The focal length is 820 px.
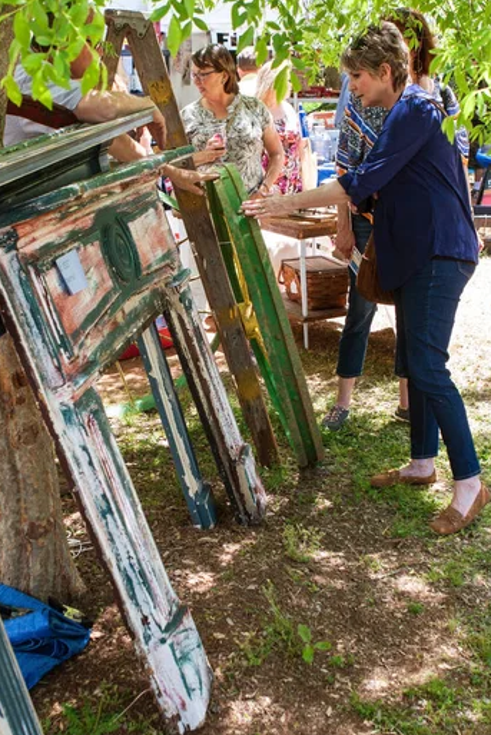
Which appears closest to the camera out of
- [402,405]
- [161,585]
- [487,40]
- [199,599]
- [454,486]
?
[487,40]

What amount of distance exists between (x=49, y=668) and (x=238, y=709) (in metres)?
0.62

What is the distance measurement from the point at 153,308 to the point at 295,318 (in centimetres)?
315

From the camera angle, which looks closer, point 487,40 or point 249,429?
point 487,40

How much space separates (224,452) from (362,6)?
1920 millimetres

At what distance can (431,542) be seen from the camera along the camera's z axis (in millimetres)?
3563

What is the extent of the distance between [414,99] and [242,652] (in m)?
2.20

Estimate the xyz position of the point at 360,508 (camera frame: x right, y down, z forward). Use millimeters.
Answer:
(537, 661, 3867)

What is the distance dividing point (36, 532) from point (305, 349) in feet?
12.2

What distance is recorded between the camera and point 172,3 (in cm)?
176

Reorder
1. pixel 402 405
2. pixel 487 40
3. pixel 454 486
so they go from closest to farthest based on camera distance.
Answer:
pixel 487 40, pixel 454 486, pixel 402 405

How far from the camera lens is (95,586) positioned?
317 cm

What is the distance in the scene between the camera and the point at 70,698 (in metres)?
2.57

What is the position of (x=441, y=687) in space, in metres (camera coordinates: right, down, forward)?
(0.63, 1.03, 2.66)

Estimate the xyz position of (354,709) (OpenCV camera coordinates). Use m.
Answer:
(0.34, 1.06, 2.56)

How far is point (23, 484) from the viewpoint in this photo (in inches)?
114

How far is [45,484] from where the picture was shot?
2930 millimetres

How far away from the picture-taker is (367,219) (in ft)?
14.5

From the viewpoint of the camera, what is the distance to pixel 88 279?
2.37 m

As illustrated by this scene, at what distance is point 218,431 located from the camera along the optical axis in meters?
3.55

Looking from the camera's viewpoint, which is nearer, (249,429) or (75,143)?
(75,143)

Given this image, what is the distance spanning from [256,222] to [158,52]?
90cm

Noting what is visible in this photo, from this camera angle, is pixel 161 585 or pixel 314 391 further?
pixel 314 391
